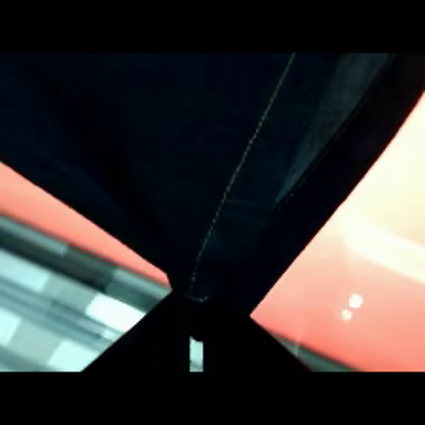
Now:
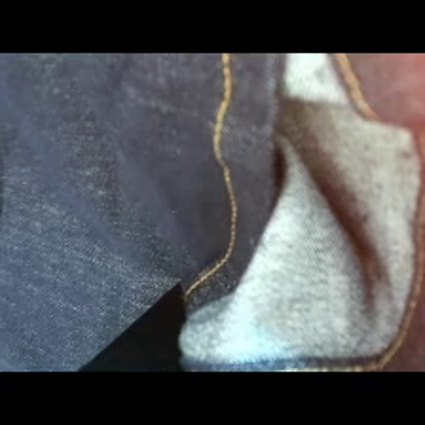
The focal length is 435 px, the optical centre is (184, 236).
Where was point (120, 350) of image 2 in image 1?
on the gripper
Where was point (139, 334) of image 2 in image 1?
on the gripper
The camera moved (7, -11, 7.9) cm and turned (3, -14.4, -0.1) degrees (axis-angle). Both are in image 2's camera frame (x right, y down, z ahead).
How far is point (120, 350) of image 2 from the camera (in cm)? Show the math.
Same point in image 1: it moves with the camera, so can't triangulate
Depth ≈ 10.9 cm
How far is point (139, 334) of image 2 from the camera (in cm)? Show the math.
Same point in image 1: it moves with the camera, so can't triangulate
Depth ≈ 11.7 cm
